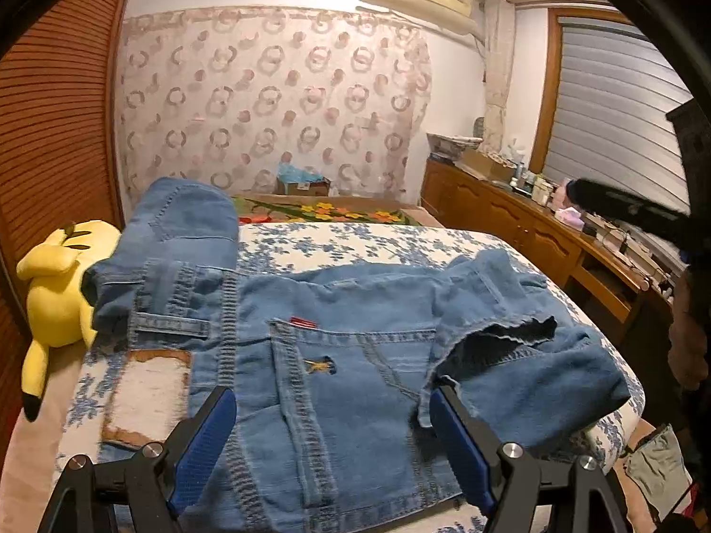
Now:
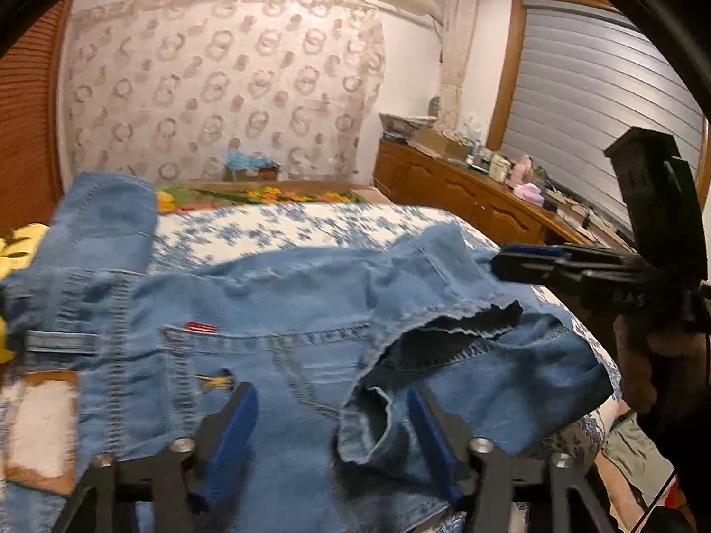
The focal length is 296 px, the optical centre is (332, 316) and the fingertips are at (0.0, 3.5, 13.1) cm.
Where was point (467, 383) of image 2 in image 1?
[511, 381]
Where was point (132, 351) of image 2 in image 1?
[242, 337]
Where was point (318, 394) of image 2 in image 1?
[401, 379]
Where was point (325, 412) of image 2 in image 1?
[406, 393]
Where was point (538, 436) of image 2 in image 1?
[565, 427]
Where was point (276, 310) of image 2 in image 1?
[360, 314]
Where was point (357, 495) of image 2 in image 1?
[429, 459]
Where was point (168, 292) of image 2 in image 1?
[272, 291]
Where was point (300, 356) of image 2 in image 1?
[384, 350]
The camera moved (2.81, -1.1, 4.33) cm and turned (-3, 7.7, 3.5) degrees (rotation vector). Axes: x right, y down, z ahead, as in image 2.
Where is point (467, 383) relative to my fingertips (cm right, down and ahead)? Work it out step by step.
Same point in image 1: (511, 381)
Lens distortion: too large to triangulate
Depth ≈ 15.7 cm
Right of the camera ≈ 8.0 cm
Down from the camera ≈ 4.0 cm
Offset = (right, down, depth) - fingertips = (8.0, 4.0, 15.7) - (0.0, 3.5, 13.1) = (8.0, 0.5, 2.6) cm
Would closing now pinch that exact spot? no
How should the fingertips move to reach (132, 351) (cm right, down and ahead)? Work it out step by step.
Same point in image 1: (242, 337)
Lens distortion: too large to triangulate
Depth ≈ 13.7 cm
Right of the camera ≈ -11.2 cm
Down from the camera ≈ 2.0 cm
Offset = (right, down, depth) - fingertips = (-11.2, 2.0, 13.7) - (0.0, 3.5, 13.1) = (-11.2, -1.5, 0.6) cm
Would closing now pinch that exact spot? no
